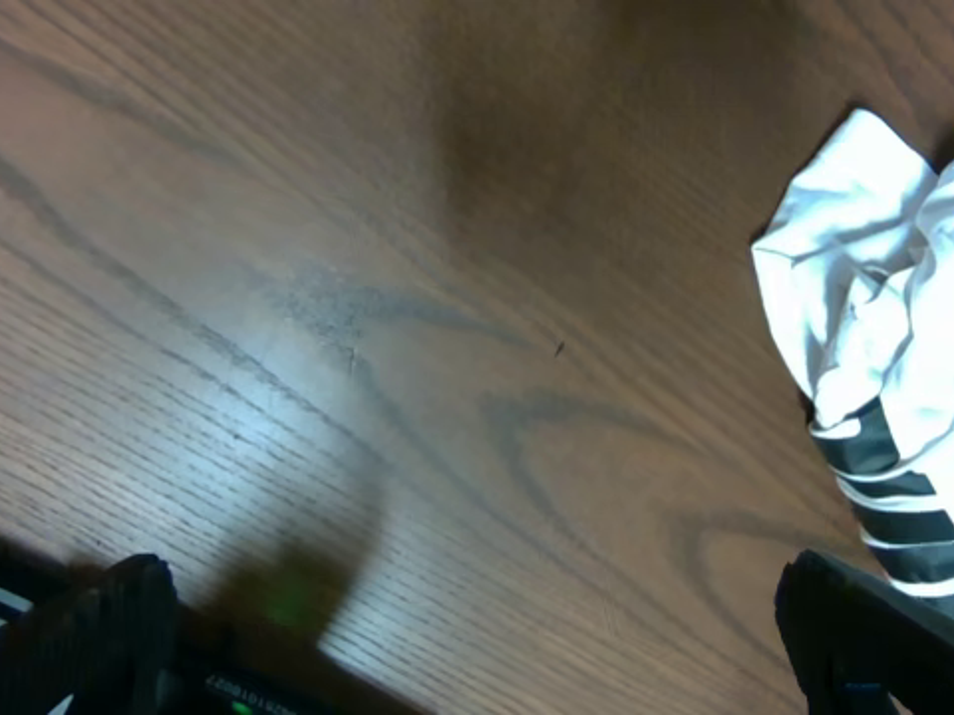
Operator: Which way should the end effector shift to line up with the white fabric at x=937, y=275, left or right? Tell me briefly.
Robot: Right, that's it.
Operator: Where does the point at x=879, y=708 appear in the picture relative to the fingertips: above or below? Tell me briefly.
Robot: In the picture, the point at x=879, y=708 is below the fingertips.
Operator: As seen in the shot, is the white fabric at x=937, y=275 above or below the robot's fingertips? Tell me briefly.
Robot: The white fabric at x=937, y=275 appears above the robot's fingertips in the shot.
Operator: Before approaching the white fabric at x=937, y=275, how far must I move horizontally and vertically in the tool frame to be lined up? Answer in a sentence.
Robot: You'd move 211 mm right and 22 mm down.
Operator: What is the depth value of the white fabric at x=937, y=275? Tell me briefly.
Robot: 294 mm from the camera.
